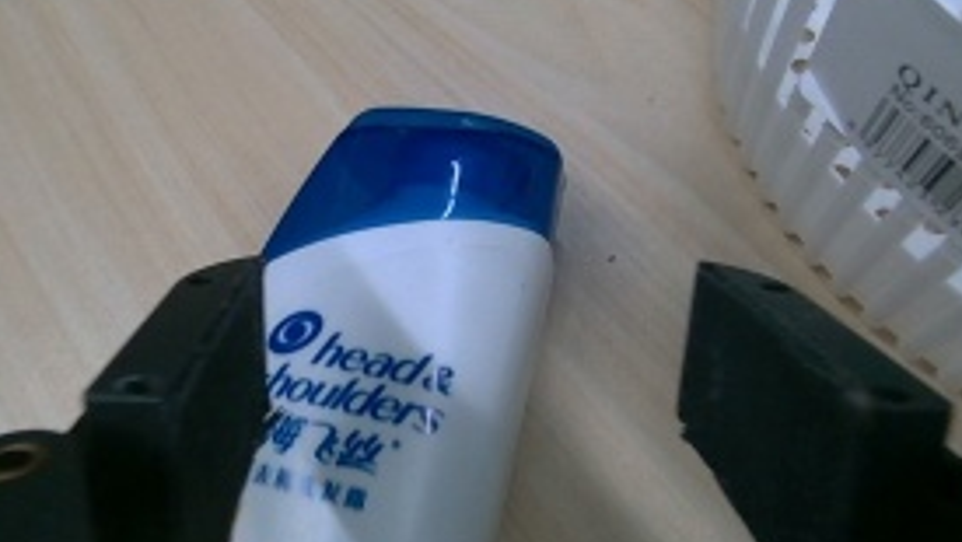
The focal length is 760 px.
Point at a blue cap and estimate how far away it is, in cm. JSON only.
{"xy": [421, 162], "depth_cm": 13.6}
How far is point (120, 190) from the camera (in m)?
0.183
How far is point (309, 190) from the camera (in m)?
0.145
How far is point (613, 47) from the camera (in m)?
0.176
